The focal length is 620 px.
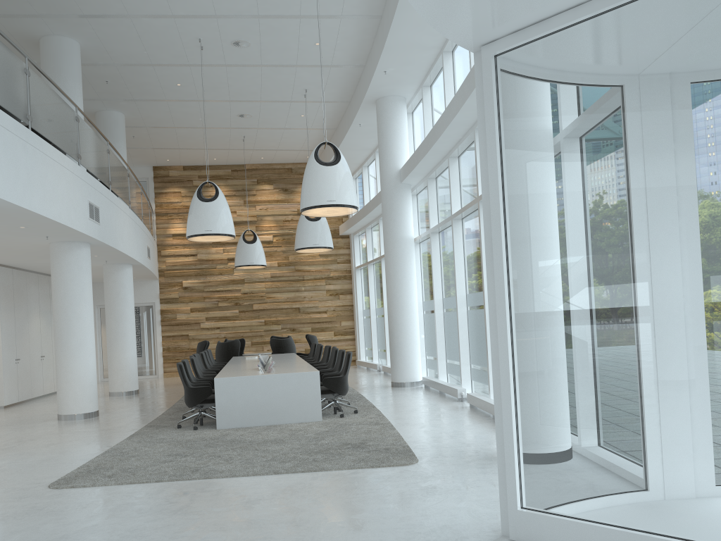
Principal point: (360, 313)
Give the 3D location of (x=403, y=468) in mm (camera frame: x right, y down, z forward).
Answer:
(409, 1481, 5994)

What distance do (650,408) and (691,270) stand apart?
2.46 feet

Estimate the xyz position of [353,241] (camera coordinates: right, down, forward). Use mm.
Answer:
(-240, -2332, 20287)

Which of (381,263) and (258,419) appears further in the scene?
(381,263)

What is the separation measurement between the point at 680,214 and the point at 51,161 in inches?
332

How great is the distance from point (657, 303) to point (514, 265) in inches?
34.8

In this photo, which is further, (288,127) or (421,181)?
(288,127)

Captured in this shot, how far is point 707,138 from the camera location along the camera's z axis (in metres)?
3.09

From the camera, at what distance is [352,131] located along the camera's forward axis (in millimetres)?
15493

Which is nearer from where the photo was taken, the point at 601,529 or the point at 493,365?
the point at 601,529

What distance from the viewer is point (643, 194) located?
3309mm

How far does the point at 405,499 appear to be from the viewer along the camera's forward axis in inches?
194

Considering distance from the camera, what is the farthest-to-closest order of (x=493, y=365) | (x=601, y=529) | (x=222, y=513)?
(x=222, y=513) > (x=493, y=365) > (x=601, y=529)

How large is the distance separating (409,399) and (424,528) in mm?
6813

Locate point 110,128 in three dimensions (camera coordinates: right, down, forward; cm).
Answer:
(-587, -434, 1464)

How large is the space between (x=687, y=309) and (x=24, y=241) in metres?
10.6

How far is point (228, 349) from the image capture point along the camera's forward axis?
1575 centimetres

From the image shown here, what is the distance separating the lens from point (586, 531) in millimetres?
3556

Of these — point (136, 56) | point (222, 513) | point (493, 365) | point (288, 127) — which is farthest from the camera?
point (288, 127)

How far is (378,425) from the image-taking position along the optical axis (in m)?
8.45

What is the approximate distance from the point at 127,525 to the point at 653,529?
11.8 ft

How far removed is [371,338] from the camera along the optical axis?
18.7 metres

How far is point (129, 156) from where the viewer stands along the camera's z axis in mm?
18560
